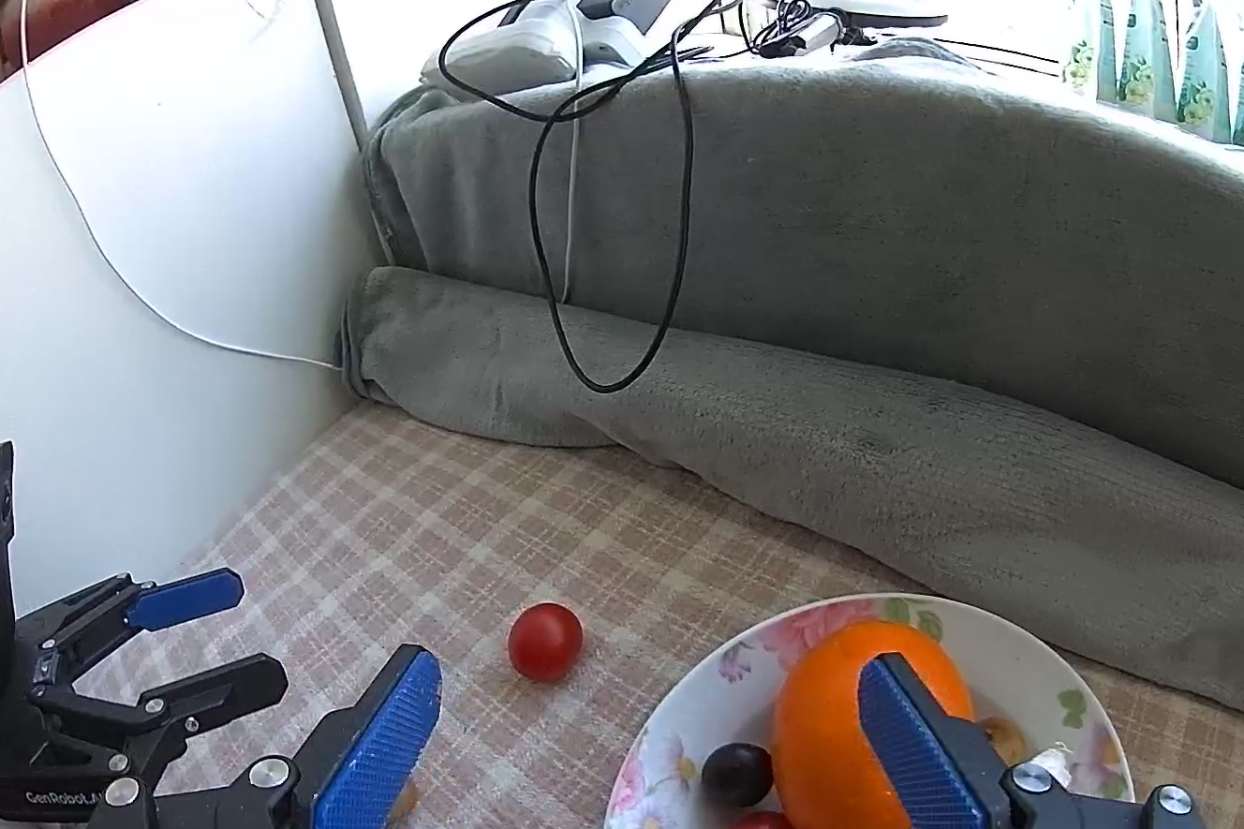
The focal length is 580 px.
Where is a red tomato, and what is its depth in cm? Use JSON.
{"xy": [545, 641], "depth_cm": 22.6}
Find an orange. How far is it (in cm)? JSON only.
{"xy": [836, 797], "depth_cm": 13.7}
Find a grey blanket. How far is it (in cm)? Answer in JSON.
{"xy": [1118, 276], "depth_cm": 14.7}
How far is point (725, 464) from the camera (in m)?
0.27
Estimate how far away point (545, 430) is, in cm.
34.1
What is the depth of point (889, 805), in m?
0.13
